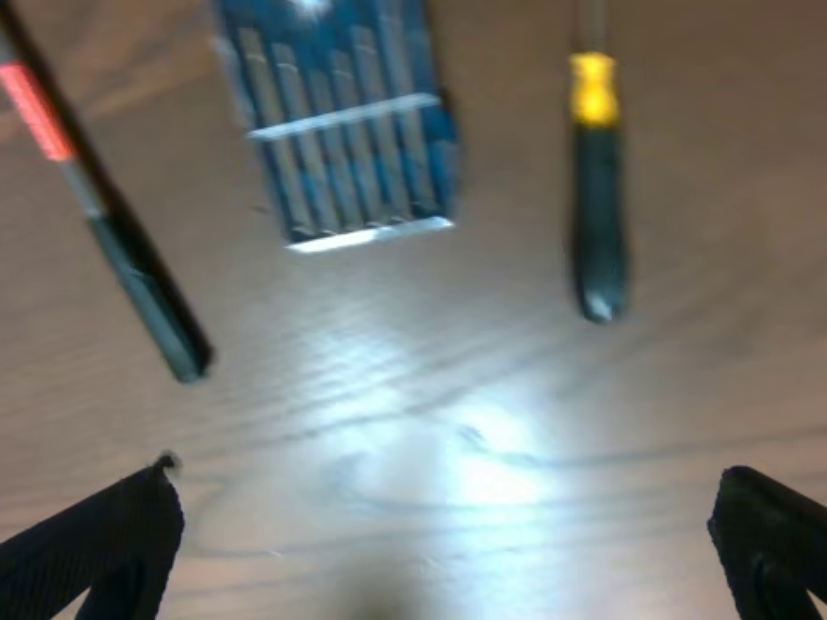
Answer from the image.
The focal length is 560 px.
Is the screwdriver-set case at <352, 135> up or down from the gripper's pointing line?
Up
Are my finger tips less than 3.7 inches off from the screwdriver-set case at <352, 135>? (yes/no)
No
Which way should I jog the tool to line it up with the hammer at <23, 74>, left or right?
Left
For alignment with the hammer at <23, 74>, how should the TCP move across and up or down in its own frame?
6.0 inches left, then 2.5 inches up
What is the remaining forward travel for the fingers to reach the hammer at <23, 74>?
About 5.7 inches
